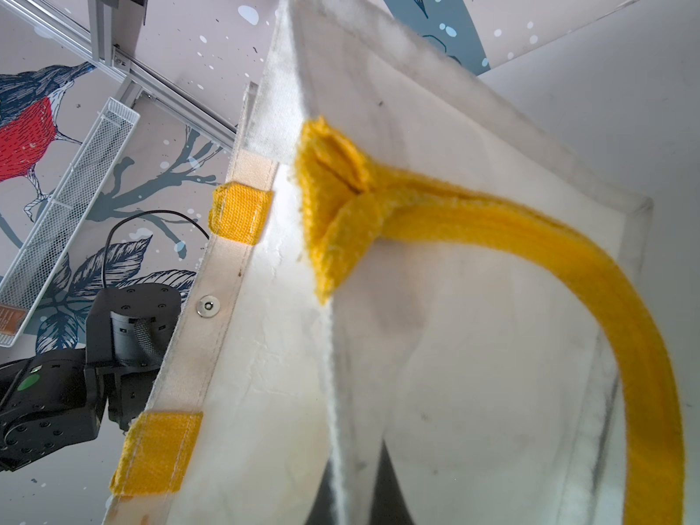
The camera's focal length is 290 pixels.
Of the point at x=85, y=380 and the point at x=675, y=167, nearest the camera position is the point at x=675, y=167.
The depth of the point at x=69, y=31 exceeds that of the point at x=103, y=369 by 36.5cm.
Between the point at x=71, y=194 and the point at x=182, y=227, the greater distance from the camera belongs to the point at x=182, y=227.
The range from the camera to the point at x=258, y=26 is 50.0cm.
The straight-line distance between the point at x=675, y=167 and the point at x=71, y=194 is 90.0cm.
